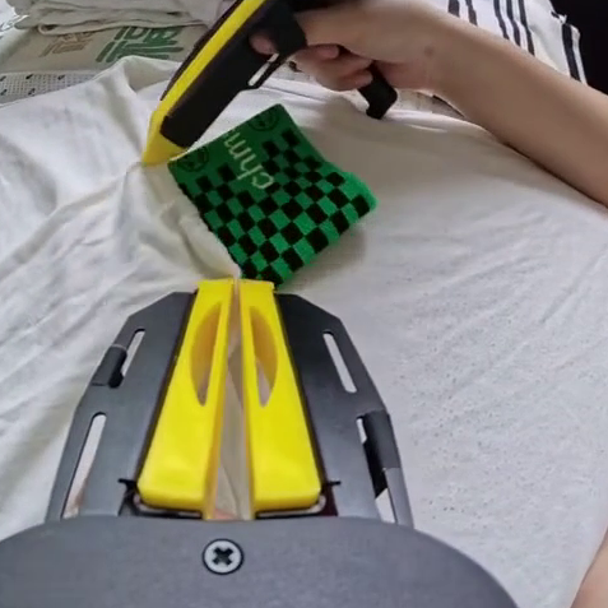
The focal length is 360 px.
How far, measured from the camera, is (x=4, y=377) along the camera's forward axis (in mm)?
172

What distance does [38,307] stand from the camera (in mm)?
183

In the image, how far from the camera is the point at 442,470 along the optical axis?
170mm

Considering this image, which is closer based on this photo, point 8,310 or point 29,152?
point 8,310

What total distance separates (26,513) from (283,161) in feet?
0.86

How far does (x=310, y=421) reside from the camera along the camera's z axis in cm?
7.8

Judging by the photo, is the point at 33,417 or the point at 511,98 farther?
the point at 511,98

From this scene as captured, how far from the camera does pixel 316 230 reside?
190 mm

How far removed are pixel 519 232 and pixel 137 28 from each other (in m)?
0.45

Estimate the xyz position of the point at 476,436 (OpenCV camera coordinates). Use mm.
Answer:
(93, 70, 174)

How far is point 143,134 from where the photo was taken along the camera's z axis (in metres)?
0.23

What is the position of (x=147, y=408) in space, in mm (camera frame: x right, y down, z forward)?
(-34, 24, 73)

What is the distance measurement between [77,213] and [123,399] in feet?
0.61

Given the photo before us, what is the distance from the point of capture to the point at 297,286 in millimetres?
198

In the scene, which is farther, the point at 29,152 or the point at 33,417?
the point at 29,152

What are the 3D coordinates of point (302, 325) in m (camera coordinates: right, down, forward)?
(0.000, 0.006, 0.102)

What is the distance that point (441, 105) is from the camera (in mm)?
272

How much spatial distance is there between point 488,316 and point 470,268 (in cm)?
3.0

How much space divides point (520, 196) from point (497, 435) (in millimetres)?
157

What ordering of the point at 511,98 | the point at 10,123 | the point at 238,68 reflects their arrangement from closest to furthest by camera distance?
the point at 238,68, the point at 511,98, the point at 10,123

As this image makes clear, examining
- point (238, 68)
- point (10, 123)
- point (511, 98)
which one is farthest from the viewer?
point (10, 123)

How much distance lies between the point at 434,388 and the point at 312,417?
125 mm

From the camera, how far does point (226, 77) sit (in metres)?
0.16
